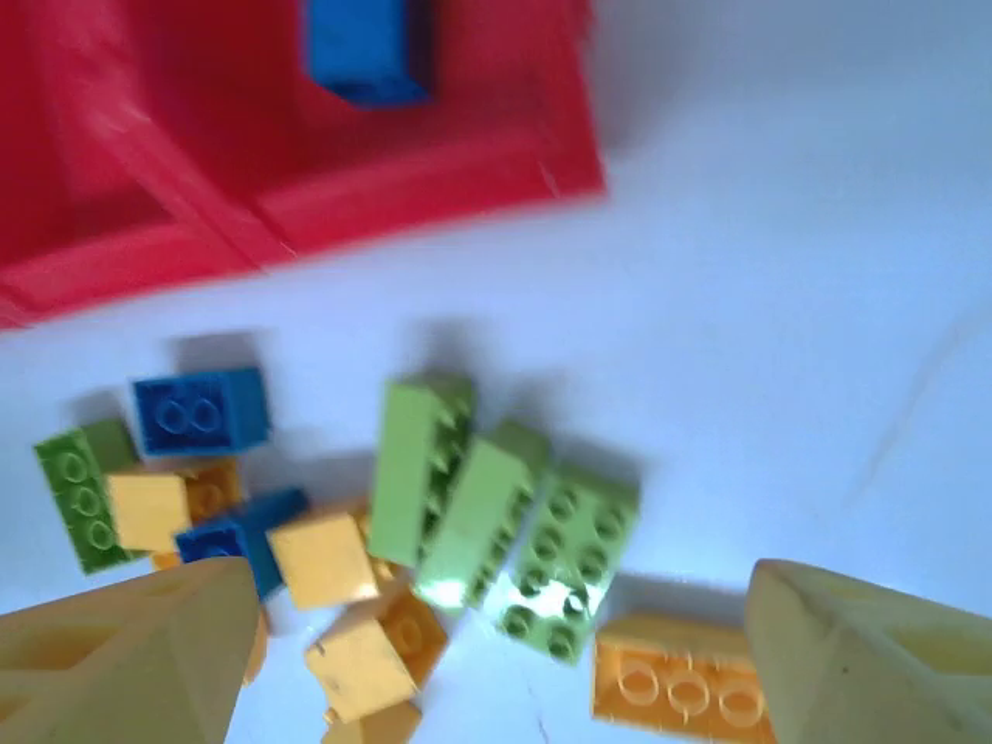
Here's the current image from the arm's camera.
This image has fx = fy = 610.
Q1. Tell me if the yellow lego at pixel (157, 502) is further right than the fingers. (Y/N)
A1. N.

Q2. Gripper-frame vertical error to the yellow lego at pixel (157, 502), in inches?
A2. The TCP, moving up or down in the end effector's frame to center on the yellow lego at pixel (157, 502), needs to go 3.3 in down.

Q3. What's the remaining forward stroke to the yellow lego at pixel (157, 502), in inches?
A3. About 4.8 in, forward only.

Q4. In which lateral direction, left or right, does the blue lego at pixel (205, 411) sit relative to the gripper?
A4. It's left for the blue lego at pixel (205, 411).

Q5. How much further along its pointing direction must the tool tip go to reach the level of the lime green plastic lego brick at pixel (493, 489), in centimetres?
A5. That'd be 9.1 cm.

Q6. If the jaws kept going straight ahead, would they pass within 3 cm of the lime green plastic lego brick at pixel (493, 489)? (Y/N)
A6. N.

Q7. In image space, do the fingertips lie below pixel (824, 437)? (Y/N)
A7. Y.

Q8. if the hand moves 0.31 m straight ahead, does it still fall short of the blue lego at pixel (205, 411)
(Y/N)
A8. N.

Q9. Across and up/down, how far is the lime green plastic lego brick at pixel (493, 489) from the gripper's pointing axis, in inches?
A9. Move 0.1 in to the left and 2.0 in down.

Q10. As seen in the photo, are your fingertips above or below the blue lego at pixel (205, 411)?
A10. In the photo, the fingertips are below the blue lego at pixel (205, 411).

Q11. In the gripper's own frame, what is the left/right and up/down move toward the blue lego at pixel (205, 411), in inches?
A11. The sideways and vertical offset from the gripper's axis to the blue lego at pixel (205, 411) is 4.6 in to the left and 2.0 in down.

